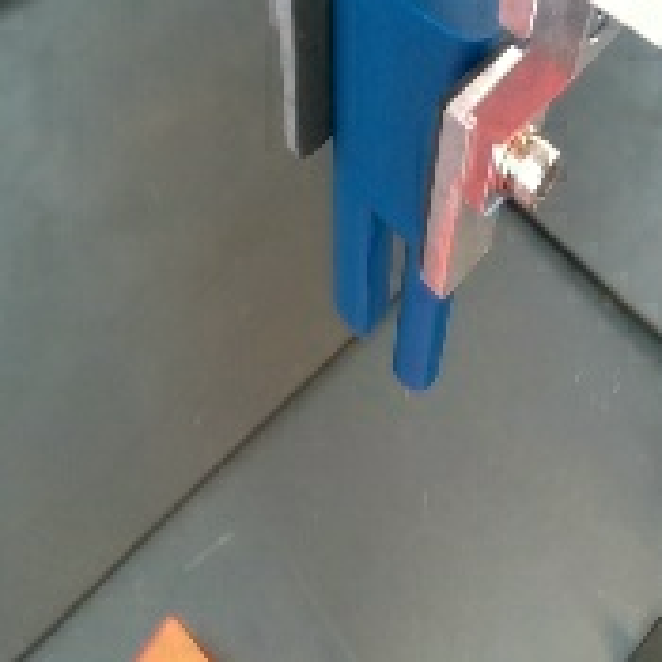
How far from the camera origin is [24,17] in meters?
0.284

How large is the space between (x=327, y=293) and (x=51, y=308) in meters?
0.158

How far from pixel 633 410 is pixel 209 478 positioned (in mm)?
263

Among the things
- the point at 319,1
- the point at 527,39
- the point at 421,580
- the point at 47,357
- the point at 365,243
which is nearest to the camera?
the point at 527,39

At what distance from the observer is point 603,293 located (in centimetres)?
40.8

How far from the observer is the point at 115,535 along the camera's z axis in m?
0.323

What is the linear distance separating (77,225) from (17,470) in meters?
0.096

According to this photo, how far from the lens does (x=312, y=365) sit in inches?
14.69

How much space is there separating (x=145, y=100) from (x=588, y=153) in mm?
293

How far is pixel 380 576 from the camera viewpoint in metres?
0.326

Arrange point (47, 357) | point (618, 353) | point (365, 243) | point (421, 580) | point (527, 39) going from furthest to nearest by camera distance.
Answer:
point (618, 353) → point (421, 580) → point (47, 357) → point (365, 243) → point (527, 39)

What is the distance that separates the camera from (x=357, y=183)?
154 millimetres

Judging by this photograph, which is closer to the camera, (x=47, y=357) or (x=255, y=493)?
(x=47, y=357)

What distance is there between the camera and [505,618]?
31.6 centimetres

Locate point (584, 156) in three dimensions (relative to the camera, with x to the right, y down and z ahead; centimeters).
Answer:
(17.7, -9.1, 40.6)

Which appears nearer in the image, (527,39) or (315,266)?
(527,39)

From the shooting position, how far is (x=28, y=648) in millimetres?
307

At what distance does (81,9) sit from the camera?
0.968 ft

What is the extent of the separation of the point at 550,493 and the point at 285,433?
15.9cm

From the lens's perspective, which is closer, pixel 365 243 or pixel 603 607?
pixel 365 243

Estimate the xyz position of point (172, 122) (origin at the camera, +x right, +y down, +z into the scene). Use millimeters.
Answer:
(-86, -85, 320)

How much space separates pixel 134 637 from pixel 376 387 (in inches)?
6.84

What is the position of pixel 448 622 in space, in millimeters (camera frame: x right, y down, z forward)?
(62, 116, 316)
